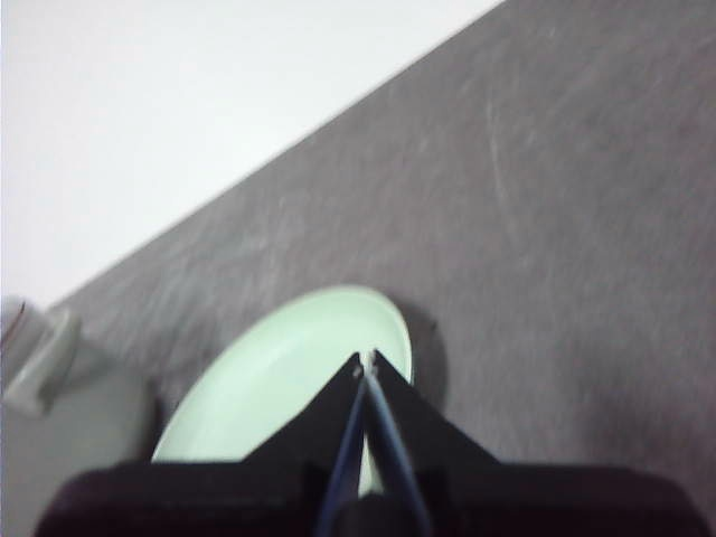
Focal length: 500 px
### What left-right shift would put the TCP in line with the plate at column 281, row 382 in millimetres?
Left by 60 mm

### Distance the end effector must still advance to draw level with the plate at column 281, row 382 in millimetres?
Around 186 mm

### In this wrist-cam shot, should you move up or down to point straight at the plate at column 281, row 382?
Down

